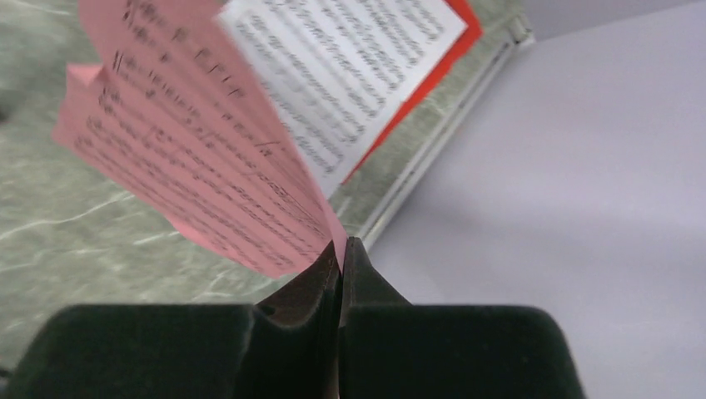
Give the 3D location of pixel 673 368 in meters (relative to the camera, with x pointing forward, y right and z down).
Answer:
(0.230, 0.202, 0.110)

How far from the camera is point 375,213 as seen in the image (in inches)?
18.22

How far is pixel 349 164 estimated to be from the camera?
43.3 cm

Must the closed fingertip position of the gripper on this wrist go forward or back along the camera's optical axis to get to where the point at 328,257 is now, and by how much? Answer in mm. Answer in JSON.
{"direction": "back", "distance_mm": 35}

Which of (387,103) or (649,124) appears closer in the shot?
(649,124)

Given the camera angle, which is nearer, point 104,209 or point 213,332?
point 213,332

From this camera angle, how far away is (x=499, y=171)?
17.37 inches

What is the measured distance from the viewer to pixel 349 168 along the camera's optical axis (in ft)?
1.422

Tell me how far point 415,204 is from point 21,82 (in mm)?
418

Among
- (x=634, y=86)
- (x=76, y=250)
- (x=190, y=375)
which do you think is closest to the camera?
(x=190, y=375)

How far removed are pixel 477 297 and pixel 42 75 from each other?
423 mm

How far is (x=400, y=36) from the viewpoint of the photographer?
1.440 ft

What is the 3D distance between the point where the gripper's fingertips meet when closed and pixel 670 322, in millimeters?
248

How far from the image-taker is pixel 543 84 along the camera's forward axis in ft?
1.605

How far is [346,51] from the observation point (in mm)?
407

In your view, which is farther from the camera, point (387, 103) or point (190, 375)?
point (387, 103)

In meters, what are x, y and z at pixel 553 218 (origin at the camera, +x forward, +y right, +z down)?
(0.353, 0.190, 0.020)

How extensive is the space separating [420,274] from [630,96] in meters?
0.297

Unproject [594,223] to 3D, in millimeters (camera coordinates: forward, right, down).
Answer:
(323, 211, 23)

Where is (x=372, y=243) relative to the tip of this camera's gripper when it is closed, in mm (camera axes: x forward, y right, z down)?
(340, 23, 44)

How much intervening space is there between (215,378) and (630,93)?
0.482 meters

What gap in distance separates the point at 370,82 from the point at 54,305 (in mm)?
380

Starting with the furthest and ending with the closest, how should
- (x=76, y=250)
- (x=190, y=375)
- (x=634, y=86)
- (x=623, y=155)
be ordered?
(x=634, y=86)
(x=623, y=155)
(x=76, y=250)
(x=190, y=375)

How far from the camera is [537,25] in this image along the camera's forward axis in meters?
0.545

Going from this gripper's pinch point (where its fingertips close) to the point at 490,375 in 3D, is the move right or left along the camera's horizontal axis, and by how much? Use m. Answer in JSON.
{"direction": "right", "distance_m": 0.016}

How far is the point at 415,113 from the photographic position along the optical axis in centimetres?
46.9

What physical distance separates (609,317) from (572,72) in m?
0.331
